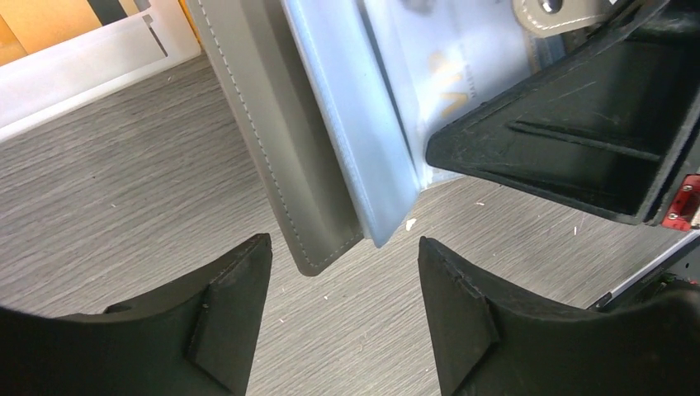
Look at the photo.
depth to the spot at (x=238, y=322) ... 10.5 cm
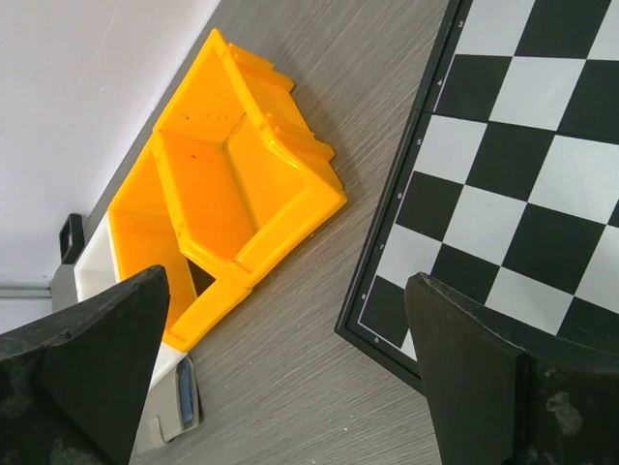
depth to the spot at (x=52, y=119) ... 57.3 cm
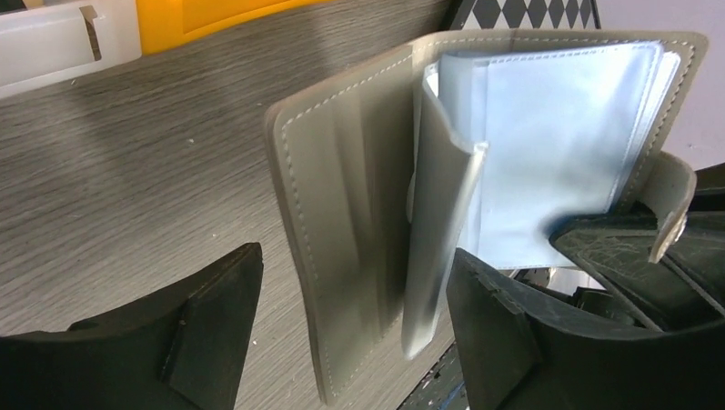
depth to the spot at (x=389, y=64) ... 10.6 cm
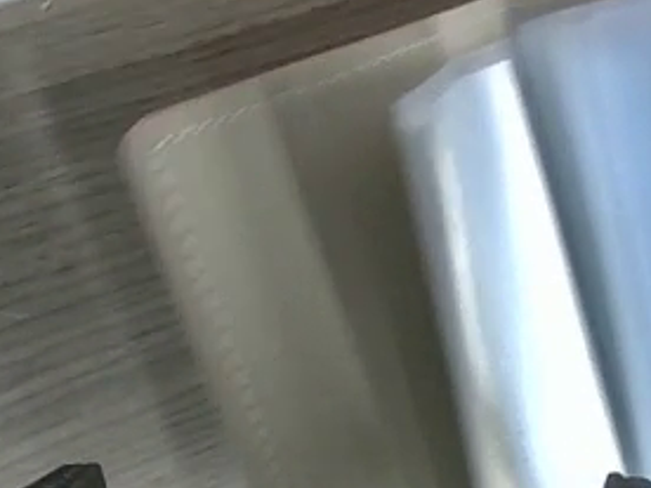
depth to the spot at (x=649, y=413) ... 16.7 cm
